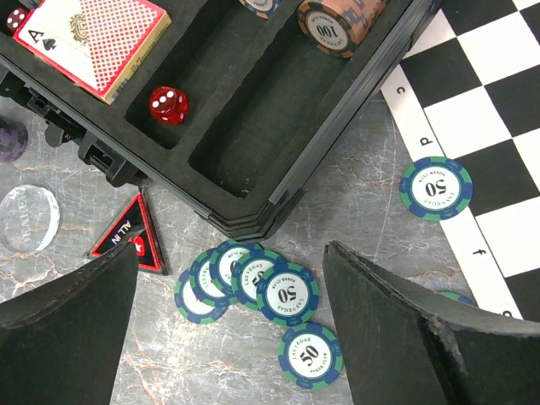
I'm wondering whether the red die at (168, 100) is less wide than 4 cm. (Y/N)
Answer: Y
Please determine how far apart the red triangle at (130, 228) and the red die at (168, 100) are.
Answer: 10.3 cm
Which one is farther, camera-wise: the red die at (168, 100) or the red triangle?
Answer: The red triangle
